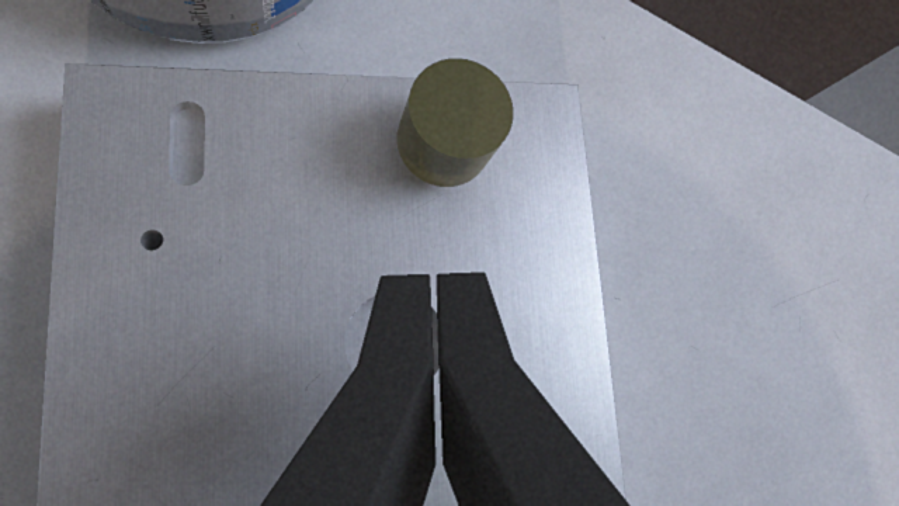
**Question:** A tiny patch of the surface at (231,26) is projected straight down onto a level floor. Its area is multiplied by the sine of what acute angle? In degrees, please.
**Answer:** 0°

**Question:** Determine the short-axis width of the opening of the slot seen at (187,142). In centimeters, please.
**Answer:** 0.8 centimetres

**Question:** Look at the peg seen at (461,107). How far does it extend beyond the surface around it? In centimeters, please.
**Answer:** 2.2 centimetres

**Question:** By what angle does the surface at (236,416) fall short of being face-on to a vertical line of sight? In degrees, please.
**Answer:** 0°

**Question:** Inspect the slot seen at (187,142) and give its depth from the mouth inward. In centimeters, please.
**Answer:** 0.4 centimetres

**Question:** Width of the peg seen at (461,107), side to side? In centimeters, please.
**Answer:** 2.6 centimetres

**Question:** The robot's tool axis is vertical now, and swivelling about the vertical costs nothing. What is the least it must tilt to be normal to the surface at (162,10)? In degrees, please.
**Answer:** 90°

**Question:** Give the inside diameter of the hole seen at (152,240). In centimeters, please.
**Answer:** 0.5 centimetres

